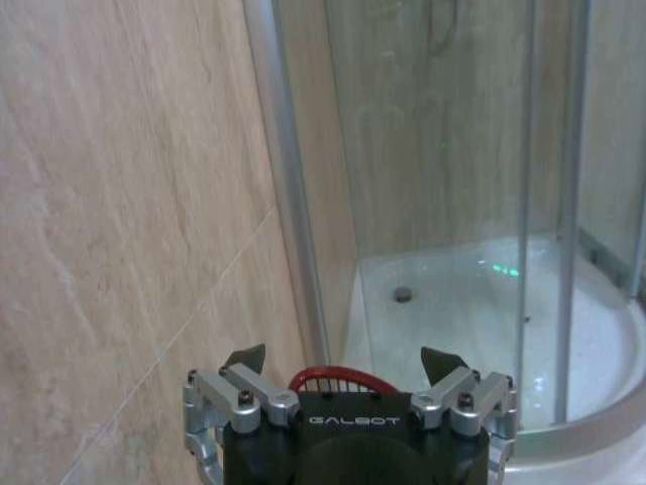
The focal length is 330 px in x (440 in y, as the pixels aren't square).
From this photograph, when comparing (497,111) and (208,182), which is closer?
(208,182)

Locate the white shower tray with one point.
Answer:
(473, 323)

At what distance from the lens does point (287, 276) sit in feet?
1.814

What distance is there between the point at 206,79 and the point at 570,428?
31.21 inches

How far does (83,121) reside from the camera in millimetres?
211

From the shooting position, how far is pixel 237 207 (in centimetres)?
40.6

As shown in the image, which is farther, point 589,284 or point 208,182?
point 589,284

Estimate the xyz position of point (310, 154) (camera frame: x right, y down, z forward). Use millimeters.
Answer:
(-29, -108, 529)

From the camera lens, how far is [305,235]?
0.551m

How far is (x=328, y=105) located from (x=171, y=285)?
32.8cm

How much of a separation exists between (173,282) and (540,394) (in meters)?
0.661

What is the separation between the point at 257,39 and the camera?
47.0 centimetres

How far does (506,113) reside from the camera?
0.481m

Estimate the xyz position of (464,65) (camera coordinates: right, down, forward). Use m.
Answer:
(0.198, -0.193, 0.472)

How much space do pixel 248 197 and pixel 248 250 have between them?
53mm

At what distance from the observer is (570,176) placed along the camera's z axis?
0.518 metres

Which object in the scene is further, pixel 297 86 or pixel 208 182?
pixel 297 86

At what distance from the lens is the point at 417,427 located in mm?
116
